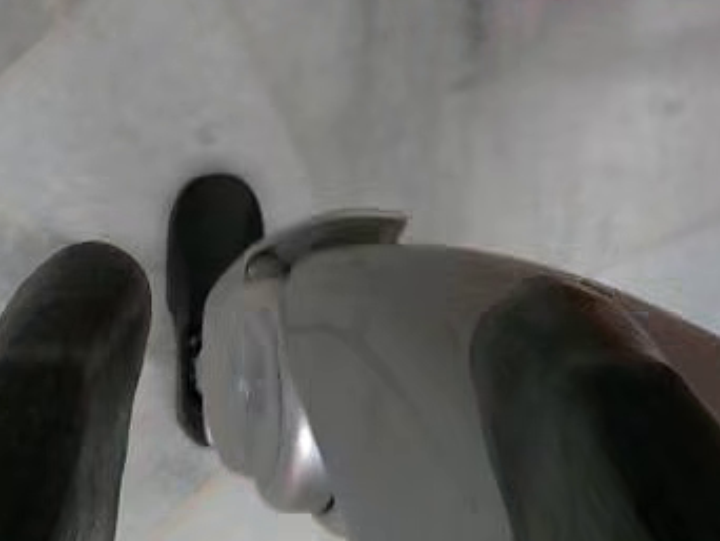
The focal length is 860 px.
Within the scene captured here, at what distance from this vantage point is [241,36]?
0.617 m

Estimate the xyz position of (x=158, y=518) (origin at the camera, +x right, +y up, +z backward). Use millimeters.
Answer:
(-150, -186, -624)

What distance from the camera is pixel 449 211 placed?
2.162 feet

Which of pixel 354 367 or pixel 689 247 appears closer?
pixel 354 367

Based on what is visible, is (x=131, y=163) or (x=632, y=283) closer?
(x=131, y=163)

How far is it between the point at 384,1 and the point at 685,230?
0.964 feet

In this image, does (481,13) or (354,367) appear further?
(481,13)

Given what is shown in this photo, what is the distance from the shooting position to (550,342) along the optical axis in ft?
0.293

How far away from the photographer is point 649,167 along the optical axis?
69.2cm

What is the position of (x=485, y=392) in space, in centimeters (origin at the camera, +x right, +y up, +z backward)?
(1.4, -1.4, -10.1)

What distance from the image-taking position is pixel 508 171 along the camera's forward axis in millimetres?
667

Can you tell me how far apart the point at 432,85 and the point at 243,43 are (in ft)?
0.470

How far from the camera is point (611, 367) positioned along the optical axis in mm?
82

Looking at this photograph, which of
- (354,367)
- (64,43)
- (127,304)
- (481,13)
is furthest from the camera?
(481,13)

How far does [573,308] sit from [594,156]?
612 mm

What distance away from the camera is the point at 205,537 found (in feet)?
2.073

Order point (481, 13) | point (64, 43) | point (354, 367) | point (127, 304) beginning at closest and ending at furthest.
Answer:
point (127, 304)
point (354, 367)
point (64, 43)
point (481, 13)

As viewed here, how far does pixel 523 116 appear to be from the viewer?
666 mm

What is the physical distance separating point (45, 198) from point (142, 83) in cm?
10.9

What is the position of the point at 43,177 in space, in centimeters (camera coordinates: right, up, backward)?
(-22.7, 6.6, -59.4)

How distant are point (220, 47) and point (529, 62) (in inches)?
9.11

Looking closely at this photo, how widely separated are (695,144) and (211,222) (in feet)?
1.247

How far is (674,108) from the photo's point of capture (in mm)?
693
